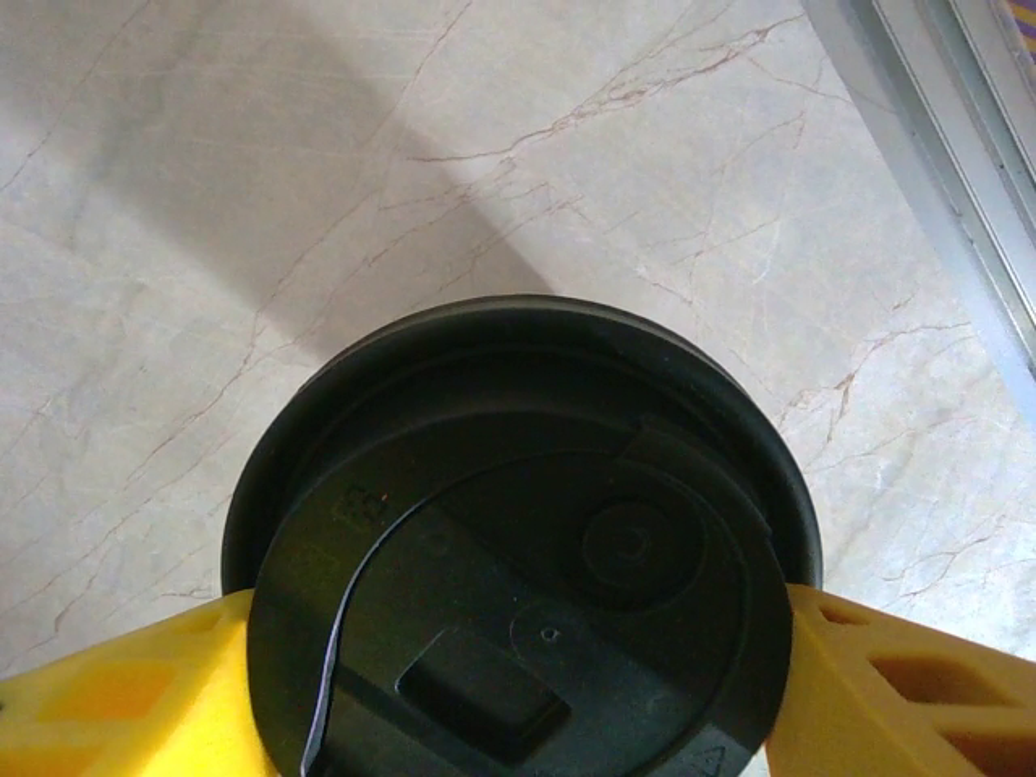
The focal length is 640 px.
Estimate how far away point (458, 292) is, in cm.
19.2
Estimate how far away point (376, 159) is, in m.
0.18
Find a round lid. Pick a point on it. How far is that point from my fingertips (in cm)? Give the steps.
Where the fingertips would meet: at (520, 630), depth: about 9.3 cm
Round lid: at (520, 533), depth: about 7.6 cm
Ahead = object depth - fingertip depth = 7.6 - 9.3 = -1.7 cm
Right of the fingertips: about 0.0 cm
Down from the fingertips: about -1.8 cm
Total distance = sqrt(ahead^2 + right^2 + down^2) = sqrt((-1.7)^2 + 0.0^2 + (-1.8)^2) = 2.5 cm
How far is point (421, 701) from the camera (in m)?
0.08
